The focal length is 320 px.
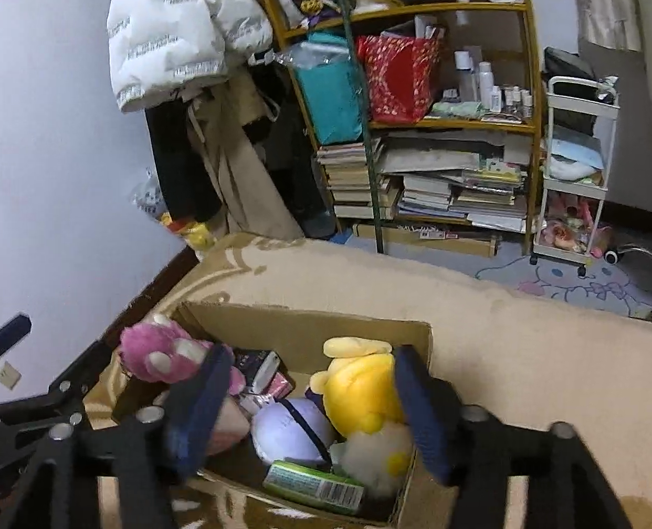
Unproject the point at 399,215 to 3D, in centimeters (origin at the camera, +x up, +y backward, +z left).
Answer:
(16.1, -104.0, -24.0)

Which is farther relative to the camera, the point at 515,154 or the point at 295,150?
the point at 295,150

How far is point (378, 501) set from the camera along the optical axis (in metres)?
0.180

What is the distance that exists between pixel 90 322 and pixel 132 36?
101.1cm

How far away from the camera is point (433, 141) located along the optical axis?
35.36 inches

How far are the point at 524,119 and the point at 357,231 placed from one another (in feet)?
2.311

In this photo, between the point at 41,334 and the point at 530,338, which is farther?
the point at 41,334

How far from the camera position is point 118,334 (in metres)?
1.095

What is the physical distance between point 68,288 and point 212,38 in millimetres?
961

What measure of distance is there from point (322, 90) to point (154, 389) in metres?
0.804

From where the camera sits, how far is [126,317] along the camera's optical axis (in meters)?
1.122

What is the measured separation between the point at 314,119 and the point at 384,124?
20.1cm

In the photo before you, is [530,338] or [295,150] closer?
[530,338]

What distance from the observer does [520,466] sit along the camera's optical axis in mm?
62

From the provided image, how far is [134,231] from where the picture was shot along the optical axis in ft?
3.588

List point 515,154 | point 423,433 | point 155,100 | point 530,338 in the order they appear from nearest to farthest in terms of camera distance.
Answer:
point 423,433 < point 530,338 < point 155,100 < point 515,154

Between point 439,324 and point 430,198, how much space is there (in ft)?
2.305

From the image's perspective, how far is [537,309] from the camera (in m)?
0.328

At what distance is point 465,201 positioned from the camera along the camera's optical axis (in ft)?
3.080

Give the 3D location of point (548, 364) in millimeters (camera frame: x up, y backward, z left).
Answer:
(-104, -271, -236)

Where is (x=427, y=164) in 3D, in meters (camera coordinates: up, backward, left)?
(0.295, -0.902, -0.303)

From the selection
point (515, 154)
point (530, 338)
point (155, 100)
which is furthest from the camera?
point (515, 154)

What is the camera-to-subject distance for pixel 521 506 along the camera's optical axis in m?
0.180
